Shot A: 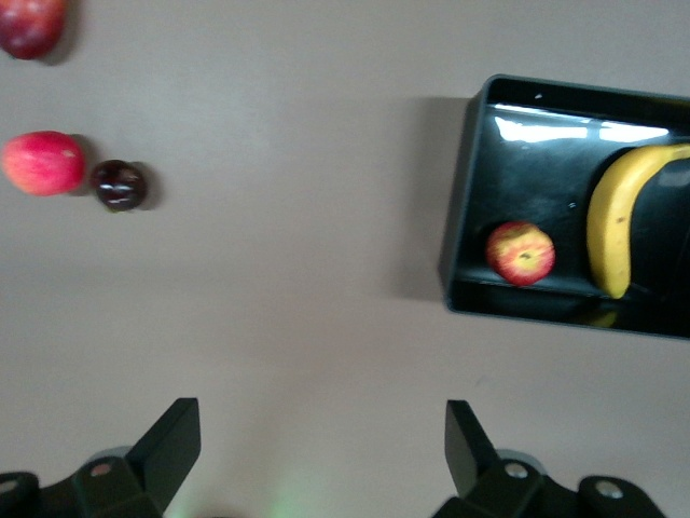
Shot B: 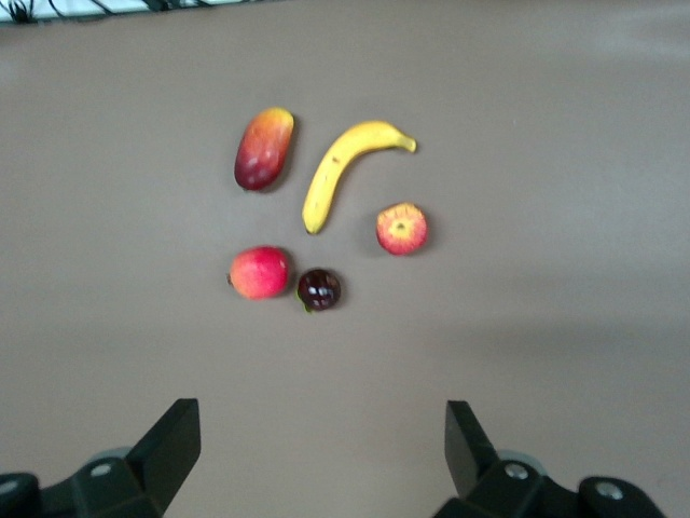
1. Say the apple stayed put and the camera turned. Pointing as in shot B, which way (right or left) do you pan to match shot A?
left
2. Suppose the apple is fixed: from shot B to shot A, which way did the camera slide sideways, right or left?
left
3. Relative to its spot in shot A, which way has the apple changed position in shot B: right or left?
left
